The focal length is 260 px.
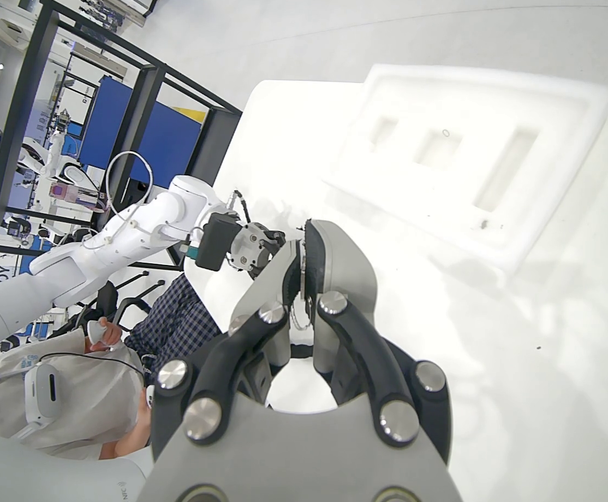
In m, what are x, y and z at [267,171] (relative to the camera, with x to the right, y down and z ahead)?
(-0.087, -0.184, 0.599)

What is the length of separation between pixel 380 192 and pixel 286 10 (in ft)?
6.972

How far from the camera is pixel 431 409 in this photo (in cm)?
6.1

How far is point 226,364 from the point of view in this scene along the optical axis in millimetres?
70

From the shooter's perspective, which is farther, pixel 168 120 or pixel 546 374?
pixel 168 120

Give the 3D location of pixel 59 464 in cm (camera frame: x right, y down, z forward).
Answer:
(-34.6, 30.3, 34.9)

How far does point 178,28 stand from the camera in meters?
3.386

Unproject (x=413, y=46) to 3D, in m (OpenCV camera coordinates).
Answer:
(0.473, -0.892, 1.037)

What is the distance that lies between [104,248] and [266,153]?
0.382 metres

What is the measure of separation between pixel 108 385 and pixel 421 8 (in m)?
1.872

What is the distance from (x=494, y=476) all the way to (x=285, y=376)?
0.326 meters

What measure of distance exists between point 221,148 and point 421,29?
40.72 inches

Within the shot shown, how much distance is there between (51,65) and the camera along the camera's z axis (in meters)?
3.674

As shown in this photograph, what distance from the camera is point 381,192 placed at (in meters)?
0.359

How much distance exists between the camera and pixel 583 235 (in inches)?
9.37

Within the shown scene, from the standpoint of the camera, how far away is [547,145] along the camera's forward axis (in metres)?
0.241

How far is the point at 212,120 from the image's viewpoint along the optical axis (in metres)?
1.315

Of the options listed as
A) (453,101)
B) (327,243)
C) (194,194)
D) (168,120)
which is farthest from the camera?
(168,120)

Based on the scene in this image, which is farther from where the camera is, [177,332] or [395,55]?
[395,55]

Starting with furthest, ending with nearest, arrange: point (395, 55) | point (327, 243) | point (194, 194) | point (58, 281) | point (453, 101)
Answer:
point (395, 55) → point (58, 281) → point (194, 194) → point (453, 101) → point (327, 243)

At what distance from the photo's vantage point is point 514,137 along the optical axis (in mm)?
263

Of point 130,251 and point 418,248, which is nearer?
point 418,248

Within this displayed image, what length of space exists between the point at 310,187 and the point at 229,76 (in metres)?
2.185
